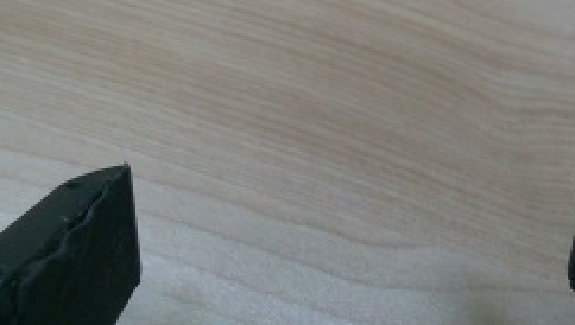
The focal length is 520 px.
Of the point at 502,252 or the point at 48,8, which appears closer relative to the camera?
the point at 502,252

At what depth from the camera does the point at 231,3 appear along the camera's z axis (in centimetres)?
16.3

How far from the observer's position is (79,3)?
0.163 m

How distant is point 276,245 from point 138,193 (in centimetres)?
3.7

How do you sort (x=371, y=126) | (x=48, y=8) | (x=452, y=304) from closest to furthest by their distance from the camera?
(x=452, y=304) < (x=371, y=126) < (x=48, y=8)

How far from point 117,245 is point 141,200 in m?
0.046

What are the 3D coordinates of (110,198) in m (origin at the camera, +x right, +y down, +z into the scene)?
(-0.028, 0.006, 0.083)

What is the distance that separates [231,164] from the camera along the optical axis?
135 millimetres

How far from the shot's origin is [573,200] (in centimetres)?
13.0

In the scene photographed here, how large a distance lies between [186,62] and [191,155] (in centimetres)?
3.1

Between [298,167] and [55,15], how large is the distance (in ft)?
0.300

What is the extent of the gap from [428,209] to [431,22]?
6.4cm

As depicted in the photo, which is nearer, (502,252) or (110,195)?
(110,195)

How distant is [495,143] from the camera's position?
0.451 ft

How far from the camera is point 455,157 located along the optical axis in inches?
5.34

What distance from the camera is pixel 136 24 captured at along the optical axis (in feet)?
0.521

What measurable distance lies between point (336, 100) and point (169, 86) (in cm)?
4.7

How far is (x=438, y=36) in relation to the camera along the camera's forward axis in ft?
0.512

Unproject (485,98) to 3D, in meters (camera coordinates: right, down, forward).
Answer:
(0.057, -0.018, 0.145)

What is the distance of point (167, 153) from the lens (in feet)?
0.449

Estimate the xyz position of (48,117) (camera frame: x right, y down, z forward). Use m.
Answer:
(-0.065, -0.012, 0.143)

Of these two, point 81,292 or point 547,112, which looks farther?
point 547,112

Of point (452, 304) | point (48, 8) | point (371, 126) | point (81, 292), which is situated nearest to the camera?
point (81, 292)
